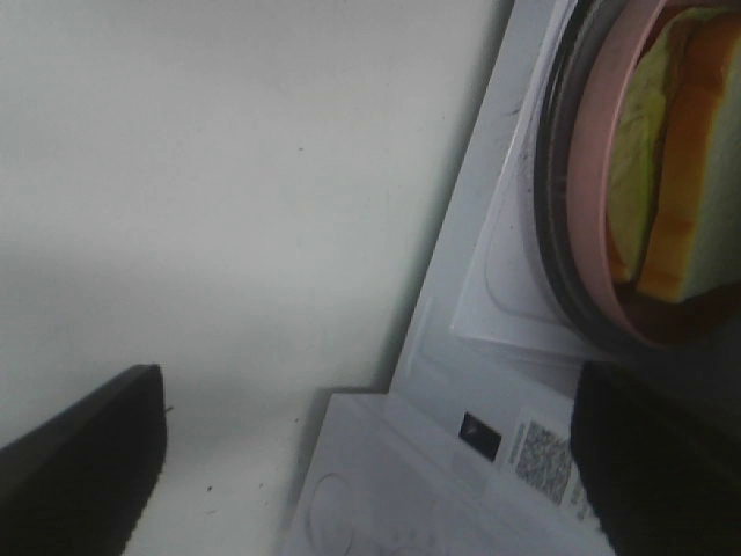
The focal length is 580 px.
Prompt: fingertips to the sandwich at pixel (683, 173), forward component along the gripper's axis only?
A. 0.338 metres B. 0.172 metres
Response: B

Prompt: what's the side-to-side gap from the fingers to the sandwich at pixel (683, 173)
A. right: 0.154 metres B. left: 0.154 metres
Response: A

Prompt: I'd like to know the vertical offset, gripper frame, from my fingers' line to the sandwich at pixel (683, 173).
Response: up: 0.009 metres

